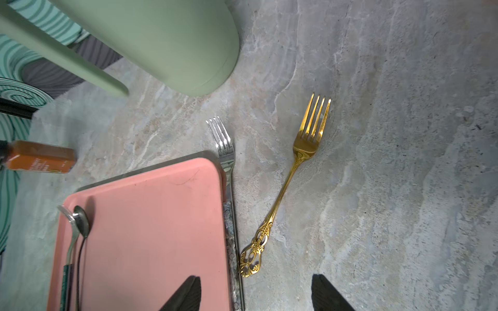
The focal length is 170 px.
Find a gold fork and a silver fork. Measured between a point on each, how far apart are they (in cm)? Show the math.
Gold fork: pixel (306, 141), depth ≈ 19.2 cm
Silver fork: pixel (223, 144), depth ≈ 23.1 cm
Gap across the image ≈ 9.7 cm
Depth gap = 23.1 - 19.2 = 3.9 cm
Total distance = √(gap across the image² + depth gap²) = √(9.7² + 3.9²) = 10.5 cm
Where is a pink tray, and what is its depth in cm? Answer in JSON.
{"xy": [156, 240], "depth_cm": 26.1}
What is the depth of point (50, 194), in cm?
38.3
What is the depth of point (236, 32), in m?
0.223
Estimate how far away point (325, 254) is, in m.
0.181
